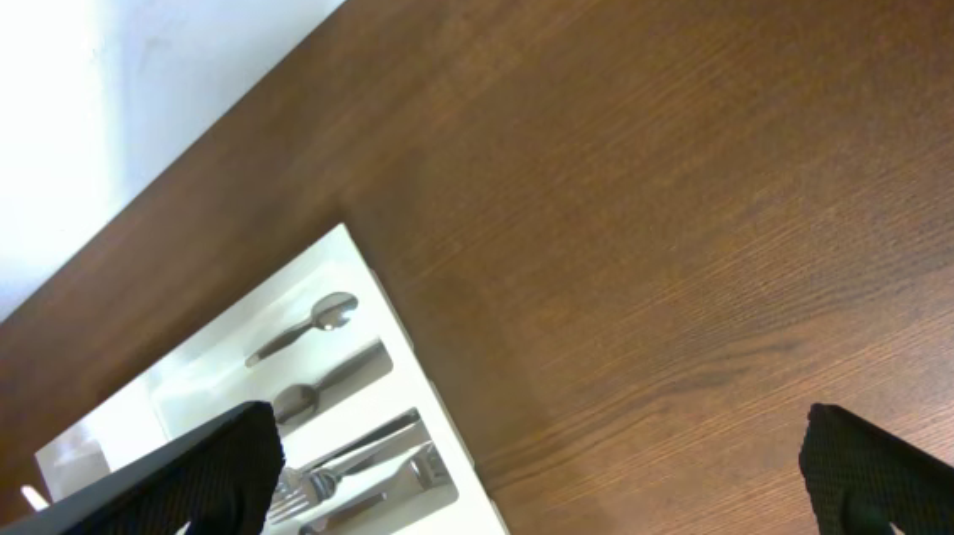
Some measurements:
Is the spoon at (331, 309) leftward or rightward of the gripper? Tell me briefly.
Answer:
I'd say left.
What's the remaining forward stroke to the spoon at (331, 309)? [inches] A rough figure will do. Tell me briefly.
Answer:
The spoon at (331, 309) is 13 in ahead.
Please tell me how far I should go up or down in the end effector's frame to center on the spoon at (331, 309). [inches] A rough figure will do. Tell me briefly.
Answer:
The gripper should go 7 in down.
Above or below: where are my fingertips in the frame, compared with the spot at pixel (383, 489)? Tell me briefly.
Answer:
The fingertips appear above the spot at pixel (383, 489) in the frame.
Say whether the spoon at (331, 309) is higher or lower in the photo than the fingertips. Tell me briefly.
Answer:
The spoon at (331, 309) is higher in the photo.
